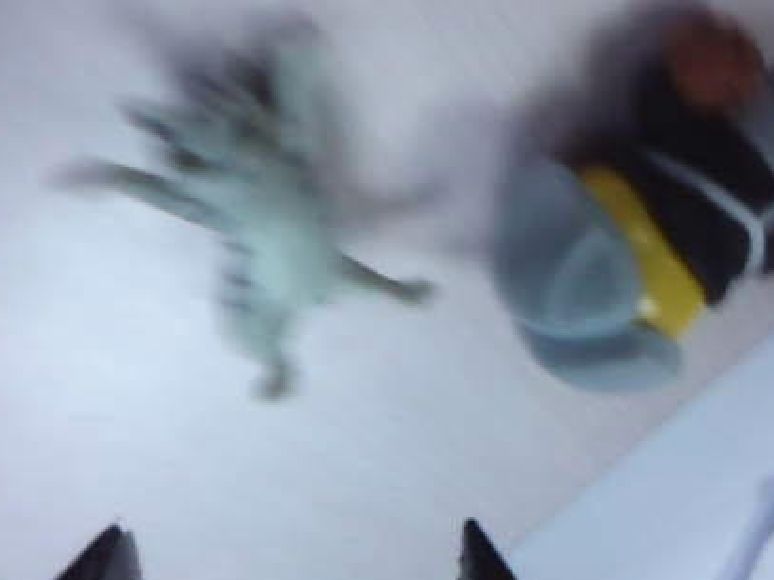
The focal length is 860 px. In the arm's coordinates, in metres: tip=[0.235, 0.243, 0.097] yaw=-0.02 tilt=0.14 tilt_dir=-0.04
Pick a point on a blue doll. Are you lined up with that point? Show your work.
Blue doll: pixel (658, 227)
Going straight down, the gripper lands at: (291, 270)
Error right in the picture: about 0.056 m
Error up in the picture: about 0.008 m
Picture right, in the arm's axes = (cos(yaw), sin(yaw)) = (cos(-0.02), sin(-0.02)) = (1.000, -0.020)
Picture up, in the arm's axes = (-sin(yaw), cos(yaw)) = (0.020, 1.000)
Move = error right * picture right + error up * picture up = 0.056 * (1.000, -0.020) + 0.008 * (0.020, 1.000) = (0.056, 0.007) m
New position = tip + move = (0.235, 0.243) + (0.056, 0.007) = (0.291, 0.250) m
Distance to move = sqrt(0.056^2 + 0.007^2) = 0.056 m
Lined up (within 0.02 m)? 0.056 >= 0.02, so no
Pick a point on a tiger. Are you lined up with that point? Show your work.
Tiger: pixel (250, 189)
Going straight down, the gripper lands at: (291, 270)
Error right in the picture: about -0.005 m
Error up in the picture: about 0.015 m
Picture right, in the arm's axes = (cos(yaw), sin(yaw)) = (cos(-0.02), sin(-0.02)) = (1.000, -0.020)
Picture up, in the arm's axes = (-sin(yaw), cos(yaw)) = (0.020, 1.000)
Move = error right * picture right + error up * picture up = -0.005 * (1.000, -0.020) + 0.015 * (0.020, 1.000) = (-0.005, 0.015) m
New position = tip + move = (0.235, 0.243) + (-0.005, 0.015) = (0.230, 0.258) m
Distance to move = sqrt((-0.005)^2 + 0.015^2) = 0.016 m
Lined up (within 0.02 m)? 0.016 < 0.02, so yes
